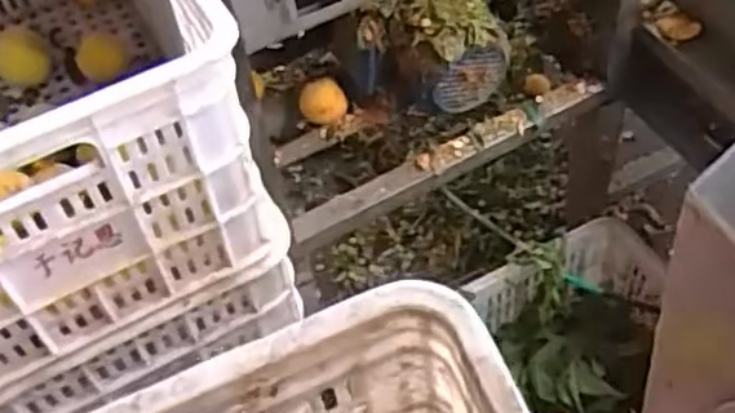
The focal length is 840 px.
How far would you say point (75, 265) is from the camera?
0.72 metres

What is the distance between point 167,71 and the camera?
1.982 ft

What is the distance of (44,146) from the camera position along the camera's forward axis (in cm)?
58.9

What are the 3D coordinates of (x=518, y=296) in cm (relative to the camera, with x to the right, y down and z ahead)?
(25.2, 14.6, 142.9)

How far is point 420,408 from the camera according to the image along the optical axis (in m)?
0.58

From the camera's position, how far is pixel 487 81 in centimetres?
124.3

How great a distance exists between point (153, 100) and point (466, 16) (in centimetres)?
66.8

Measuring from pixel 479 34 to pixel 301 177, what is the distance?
0.77 meters

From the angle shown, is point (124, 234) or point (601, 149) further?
point (601, 149)

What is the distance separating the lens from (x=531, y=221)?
5.565ft

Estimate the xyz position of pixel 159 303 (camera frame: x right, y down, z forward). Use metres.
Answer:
(-0.197, 0.090, 0.813)

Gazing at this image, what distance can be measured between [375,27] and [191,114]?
1.885 feet

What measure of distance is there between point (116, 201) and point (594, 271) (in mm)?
972

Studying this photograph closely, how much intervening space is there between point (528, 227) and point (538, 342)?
0.29 metres

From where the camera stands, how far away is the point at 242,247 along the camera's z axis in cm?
81.7

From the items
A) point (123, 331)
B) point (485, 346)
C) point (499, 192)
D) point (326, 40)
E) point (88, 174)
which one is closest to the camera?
point (485, 346)

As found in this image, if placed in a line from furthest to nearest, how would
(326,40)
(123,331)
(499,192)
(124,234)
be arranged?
(499,192)
(326,40)
(123,331)
(124,234)

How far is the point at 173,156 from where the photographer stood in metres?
0.68

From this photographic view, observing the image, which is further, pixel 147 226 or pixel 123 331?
pixel 123 331

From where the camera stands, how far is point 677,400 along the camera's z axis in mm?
222

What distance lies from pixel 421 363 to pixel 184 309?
36.5 cm

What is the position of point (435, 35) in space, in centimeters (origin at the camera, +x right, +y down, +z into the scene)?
(9.7, -24.1, 116.2)

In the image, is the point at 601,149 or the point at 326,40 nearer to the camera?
the point at 326,40
